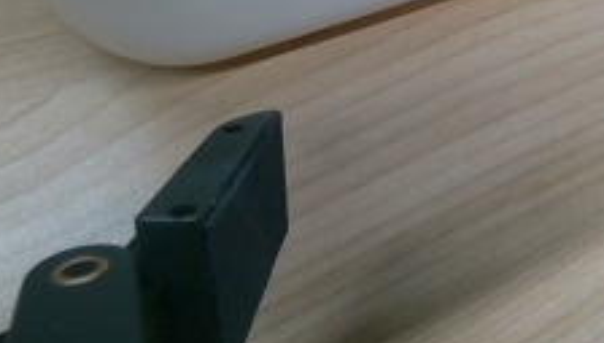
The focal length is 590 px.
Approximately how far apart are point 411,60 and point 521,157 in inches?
1.55

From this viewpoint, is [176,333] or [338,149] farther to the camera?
[338,149]

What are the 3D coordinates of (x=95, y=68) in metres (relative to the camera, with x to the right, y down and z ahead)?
(-0.051, -0.026, 0.157)

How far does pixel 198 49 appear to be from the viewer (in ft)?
0.456

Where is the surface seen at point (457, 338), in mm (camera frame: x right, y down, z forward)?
(34, 37, 128)

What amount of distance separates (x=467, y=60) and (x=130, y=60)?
8.9cm

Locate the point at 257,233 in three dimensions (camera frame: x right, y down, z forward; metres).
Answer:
(-0.006, 0.009, 0.088)

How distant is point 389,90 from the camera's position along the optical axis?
152mm

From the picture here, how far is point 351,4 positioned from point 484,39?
4.2 centimetres

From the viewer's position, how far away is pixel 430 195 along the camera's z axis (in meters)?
0.141

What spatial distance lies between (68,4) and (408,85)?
0.081m

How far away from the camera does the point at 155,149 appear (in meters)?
0.148

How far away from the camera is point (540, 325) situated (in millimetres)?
128

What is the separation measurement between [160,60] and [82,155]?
2.9 cm

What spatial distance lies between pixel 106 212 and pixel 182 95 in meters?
0.033

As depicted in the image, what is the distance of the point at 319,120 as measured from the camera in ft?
0.490

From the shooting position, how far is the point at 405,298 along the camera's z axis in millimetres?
132

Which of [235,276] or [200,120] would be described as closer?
[235,276]

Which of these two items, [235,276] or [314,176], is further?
[314,176]

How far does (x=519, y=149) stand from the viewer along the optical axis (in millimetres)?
144

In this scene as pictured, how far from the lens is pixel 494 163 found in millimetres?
143
